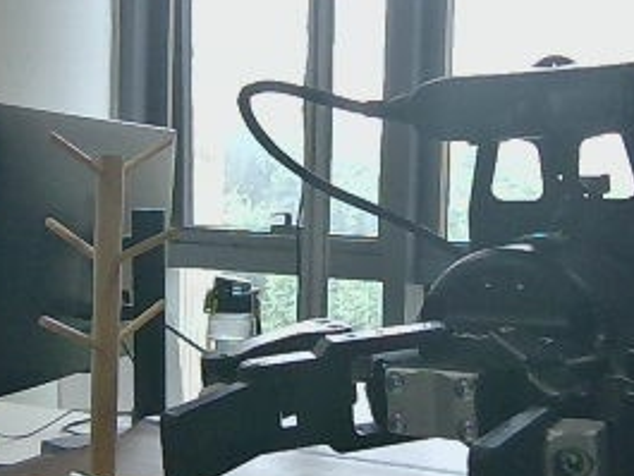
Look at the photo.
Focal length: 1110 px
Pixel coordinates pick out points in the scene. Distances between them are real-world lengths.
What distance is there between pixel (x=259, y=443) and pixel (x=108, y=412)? 62.0 centimeters
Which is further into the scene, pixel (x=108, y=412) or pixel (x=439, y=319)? pixel (x=108, y=412)
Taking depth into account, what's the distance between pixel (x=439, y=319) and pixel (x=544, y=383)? 5.4 centimeters
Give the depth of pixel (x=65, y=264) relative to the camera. 134.7 centimeters
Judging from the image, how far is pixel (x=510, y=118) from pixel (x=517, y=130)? 0.5 centimeters
